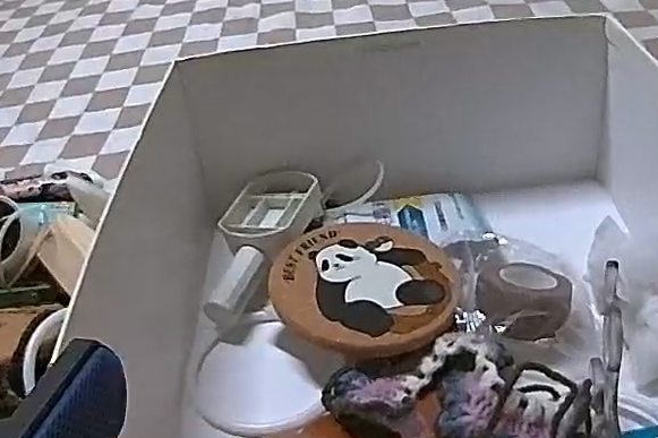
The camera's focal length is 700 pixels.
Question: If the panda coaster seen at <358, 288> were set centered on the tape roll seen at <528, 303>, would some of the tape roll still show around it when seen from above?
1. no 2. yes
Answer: 1.

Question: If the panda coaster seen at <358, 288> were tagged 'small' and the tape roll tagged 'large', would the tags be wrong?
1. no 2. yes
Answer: 2.

